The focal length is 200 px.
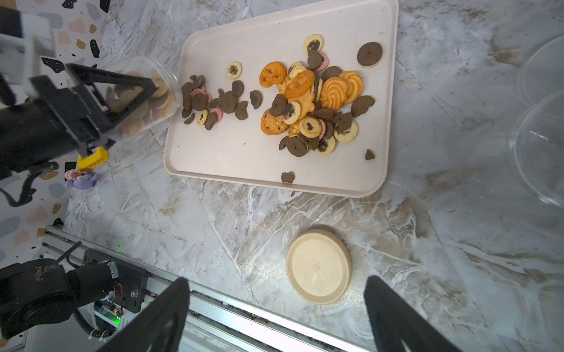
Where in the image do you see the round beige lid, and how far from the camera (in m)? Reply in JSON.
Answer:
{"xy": [319, 266], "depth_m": 0.248}

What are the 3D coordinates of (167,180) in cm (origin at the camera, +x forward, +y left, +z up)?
(38.8, 21.6, -1.1)

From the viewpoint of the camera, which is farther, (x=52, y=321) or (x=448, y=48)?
(x=52, y=321)

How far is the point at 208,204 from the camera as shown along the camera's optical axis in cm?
34.4

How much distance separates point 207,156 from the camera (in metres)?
0.354

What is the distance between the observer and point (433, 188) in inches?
8.95

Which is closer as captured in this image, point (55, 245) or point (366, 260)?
point (366, 260)

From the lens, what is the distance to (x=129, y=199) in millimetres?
423

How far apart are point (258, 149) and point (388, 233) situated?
210 millimetres

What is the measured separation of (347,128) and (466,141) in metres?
0.127

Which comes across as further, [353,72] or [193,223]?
[193,223]

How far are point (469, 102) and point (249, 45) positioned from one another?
328mm

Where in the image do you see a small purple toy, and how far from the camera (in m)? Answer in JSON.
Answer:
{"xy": [81, 178], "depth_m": 0.459}

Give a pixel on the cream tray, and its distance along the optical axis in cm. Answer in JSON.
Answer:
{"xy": [244, 152], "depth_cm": 32.6}

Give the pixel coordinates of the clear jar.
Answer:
(160, 101)

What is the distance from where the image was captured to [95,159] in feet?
1.531

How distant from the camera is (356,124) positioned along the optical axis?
0.851 feet

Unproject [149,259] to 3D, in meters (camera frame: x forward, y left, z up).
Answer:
(0.380, 0.248, -0.152)

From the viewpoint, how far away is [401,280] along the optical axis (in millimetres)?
227

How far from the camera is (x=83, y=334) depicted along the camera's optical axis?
40.9 cm

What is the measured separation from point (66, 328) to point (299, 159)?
0.614 meters
